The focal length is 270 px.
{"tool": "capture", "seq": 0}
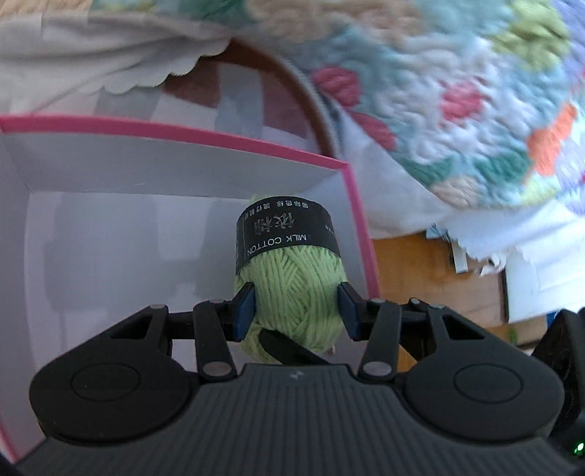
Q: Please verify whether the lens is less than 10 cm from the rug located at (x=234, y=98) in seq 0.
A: No
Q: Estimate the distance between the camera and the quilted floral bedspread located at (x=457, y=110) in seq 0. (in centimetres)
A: Roughly 18.0 cm
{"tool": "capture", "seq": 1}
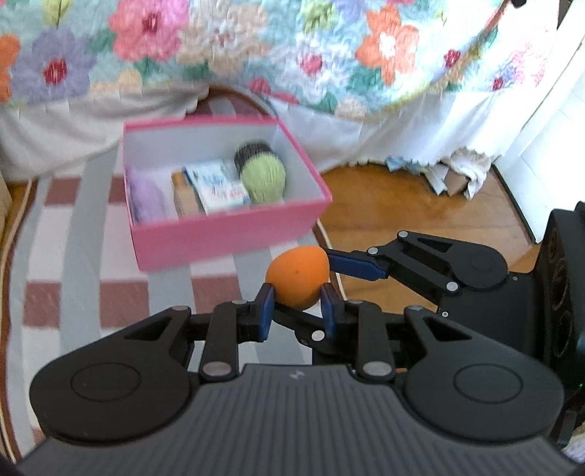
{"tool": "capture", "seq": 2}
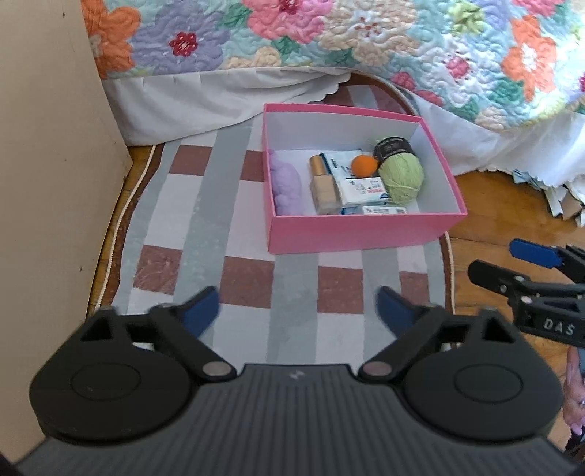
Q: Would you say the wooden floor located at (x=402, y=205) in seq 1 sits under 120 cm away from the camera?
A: Yes
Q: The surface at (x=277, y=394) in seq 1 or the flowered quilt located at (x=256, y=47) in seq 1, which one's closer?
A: The surface at (x=277, y=394) in seq 1
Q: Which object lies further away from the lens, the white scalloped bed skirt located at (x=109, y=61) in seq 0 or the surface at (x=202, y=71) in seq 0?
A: The surface at (x=202, y=71) in seq 0
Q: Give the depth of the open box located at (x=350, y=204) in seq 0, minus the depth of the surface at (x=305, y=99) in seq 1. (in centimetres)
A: -22.3 cm
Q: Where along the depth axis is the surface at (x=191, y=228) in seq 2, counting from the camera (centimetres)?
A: Roughly 38.7 cm
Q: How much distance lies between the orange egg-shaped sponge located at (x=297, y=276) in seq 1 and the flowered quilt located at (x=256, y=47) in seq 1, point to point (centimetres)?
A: Roughly 39.0 cm
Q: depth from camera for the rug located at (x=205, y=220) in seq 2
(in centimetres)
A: Roughly 39.8 cm
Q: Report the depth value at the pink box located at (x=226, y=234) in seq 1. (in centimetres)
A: Roughly 34.8 cm
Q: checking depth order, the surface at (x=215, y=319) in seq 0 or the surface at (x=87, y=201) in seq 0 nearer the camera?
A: The surface at (x=215, y=319) in seq 0
